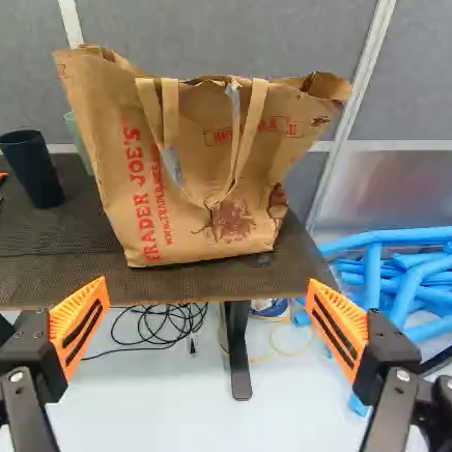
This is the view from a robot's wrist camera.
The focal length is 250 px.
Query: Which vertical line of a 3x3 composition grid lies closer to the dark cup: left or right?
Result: left
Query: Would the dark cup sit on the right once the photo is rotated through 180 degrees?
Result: yes
